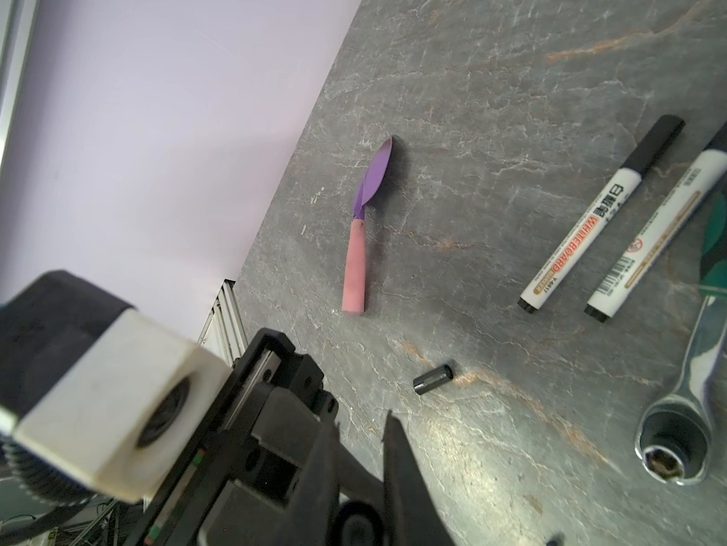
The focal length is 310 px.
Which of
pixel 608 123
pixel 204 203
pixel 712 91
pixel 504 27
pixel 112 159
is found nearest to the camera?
pixel 712 91

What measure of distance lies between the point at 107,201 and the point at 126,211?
0.100 feet

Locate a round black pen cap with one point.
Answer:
[359, 524]

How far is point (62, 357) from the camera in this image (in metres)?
0.08

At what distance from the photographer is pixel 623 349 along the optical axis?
0.610 ft

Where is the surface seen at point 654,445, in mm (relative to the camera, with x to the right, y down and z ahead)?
(140, 77, 153)

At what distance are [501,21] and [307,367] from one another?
0.34 m

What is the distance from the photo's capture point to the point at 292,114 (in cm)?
57.0

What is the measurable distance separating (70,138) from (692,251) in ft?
2.32

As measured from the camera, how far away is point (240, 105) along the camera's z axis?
52.6cm

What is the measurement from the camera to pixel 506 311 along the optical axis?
0.24 m

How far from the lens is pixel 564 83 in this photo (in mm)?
241

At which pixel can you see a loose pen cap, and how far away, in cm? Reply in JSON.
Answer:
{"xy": [434, 376], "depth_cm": 26.0}

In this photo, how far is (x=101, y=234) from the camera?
52.7 cm

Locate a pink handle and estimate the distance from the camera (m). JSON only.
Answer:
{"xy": [359, 237], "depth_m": 0.353}

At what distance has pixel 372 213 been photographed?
0.37 m

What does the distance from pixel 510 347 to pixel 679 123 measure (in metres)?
0.16

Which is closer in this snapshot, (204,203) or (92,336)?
(92,336)

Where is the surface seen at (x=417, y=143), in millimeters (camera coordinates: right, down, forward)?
(60, -137, 343)

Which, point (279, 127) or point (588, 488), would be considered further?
point (279, 127)
